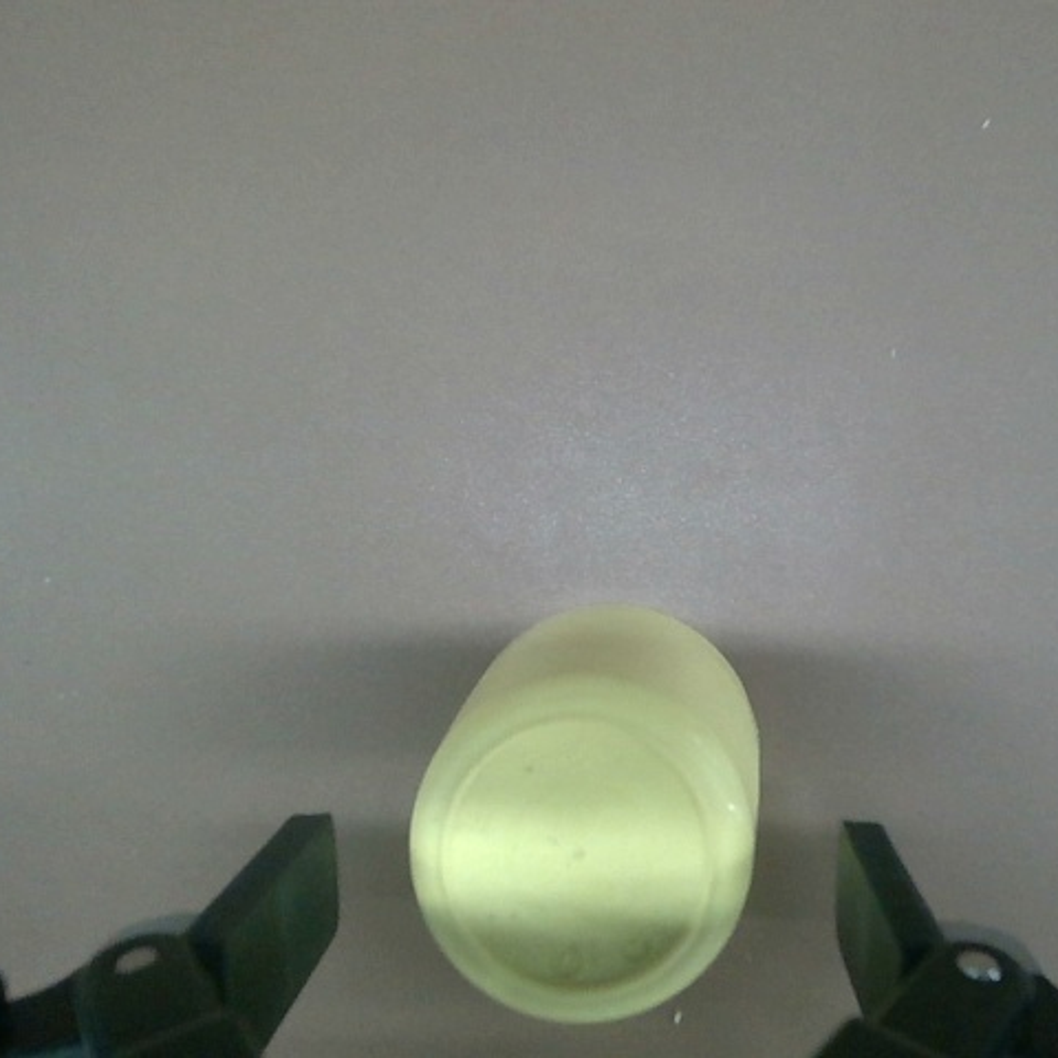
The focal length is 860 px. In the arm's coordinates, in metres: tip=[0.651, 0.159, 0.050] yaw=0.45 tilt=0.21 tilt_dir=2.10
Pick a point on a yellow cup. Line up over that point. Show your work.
Yellow cup: pixel (585, 825)
Going straight down, the gripper lands at: (595, 842)
Gap right in the image ≈ 0.001 m
Gap up in the image ≈ 0.011 m
Image right, in the arm's axes = (cos(yaw), sin(yaw)) = (cos(0.45), sin(0.45)) = (0.900, 0.435)
Image up, in the arm's axes = (-sin(yaw), cos(yaw)) = (-0.435, 0.900)
Move = gap right · image right + gap up · image up = 0.001 · (0.900, 0.435) + 0.011 · (-0.435, 0.900) = (-0.004, 0.010) m
New position = tip + move = (0.651, 0.159) + (-0.004, 0.010) = (0.647, 0.169) m
Length of the move = √((-0.004)² + 0.010²) = 0.011 m
Lined up before the move (within 0.02 m)? 0.011 < 0.02, so yes
